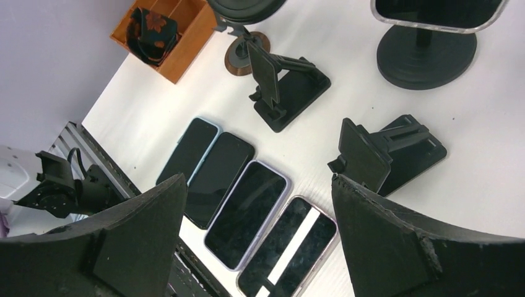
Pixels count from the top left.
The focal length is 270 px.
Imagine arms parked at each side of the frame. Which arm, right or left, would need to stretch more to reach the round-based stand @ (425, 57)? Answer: left
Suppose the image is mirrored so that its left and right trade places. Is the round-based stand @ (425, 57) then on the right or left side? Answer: left
